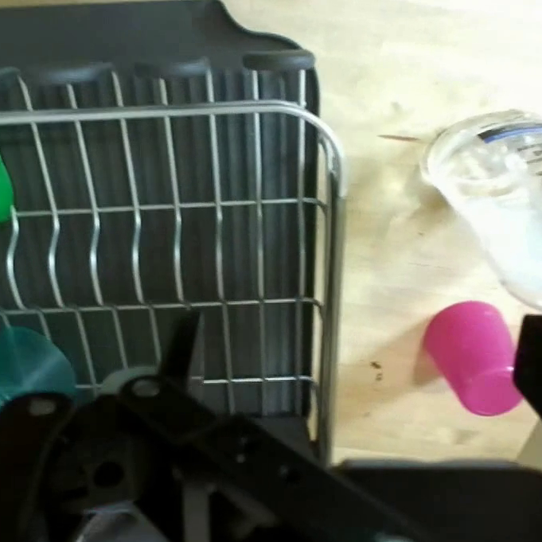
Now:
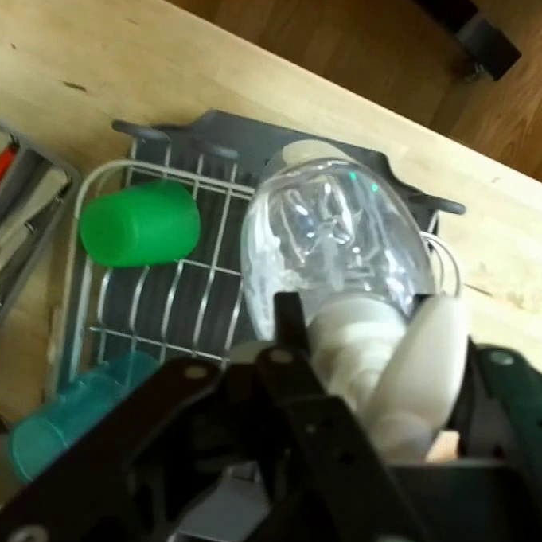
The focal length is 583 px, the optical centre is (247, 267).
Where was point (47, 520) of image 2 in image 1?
on the gripper
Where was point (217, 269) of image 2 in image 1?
[61, 213]
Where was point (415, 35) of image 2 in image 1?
out of view
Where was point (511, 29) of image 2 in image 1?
out of view
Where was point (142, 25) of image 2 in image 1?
out of view
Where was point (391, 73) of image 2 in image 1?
out of view
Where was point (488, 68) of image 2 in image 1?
out of view
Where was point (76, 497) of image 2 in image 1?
on the gripper
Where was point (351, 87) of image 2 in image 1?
out of view
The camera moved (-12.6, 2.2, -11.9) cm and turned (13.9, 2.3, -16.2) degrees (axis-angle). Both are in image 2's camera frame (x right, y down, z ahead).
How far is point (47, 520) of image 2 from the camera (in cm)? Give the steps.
Same point in image 1: it moves with the camera, so can't triangulate
Estimated depth ≈ 8.2 cm
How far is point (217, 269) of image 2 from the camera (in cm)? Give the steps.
Same point in image 1: (61, 213)
Lens distortion: small
Without the rotation = (61, 213) rotated by (-13.9, -2.3, 16.2) degrees = (39, 300)
Disparity in x = 39 − 217 = -178 px
Pixels from centre = 39 − 247 = -208 px
Depth = (focal length × move right − pixels from centre × move ahead) / disparity = (583 × (-12.6) − (-208) × (-11.9)) / (-178) = (-7345.8 − 2475.2) / (-178) = -9821 / (-178) = 55.2 cm
